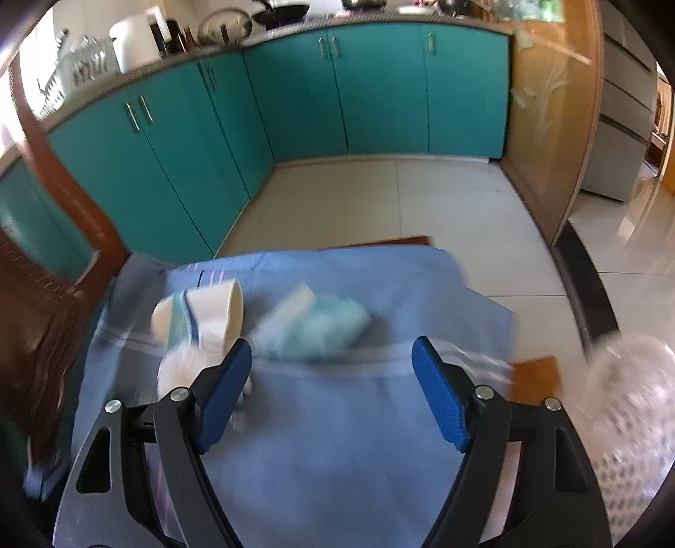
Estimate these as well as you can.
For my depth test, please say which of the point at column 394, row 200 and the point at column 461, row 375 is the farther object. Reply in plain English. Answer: I'd go with the point at column 394, row 200.
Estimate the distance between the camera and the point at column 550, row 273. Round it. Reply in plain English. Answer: I'd say 0.68 metres.
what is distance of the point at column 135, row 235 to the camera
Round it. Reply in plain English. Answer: Estimated at 0.56 metres.
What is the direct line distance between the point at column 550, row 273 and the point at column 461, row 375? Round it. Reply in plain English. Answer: ~0.94 metres
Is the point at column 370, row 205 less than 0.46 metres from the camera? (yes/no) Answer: No.
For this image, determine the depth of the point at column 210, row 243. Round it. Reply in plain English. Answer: About 0.90 metres.
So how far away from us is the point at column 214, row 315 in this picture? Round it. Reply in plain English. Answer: Close to 0.22 metres.
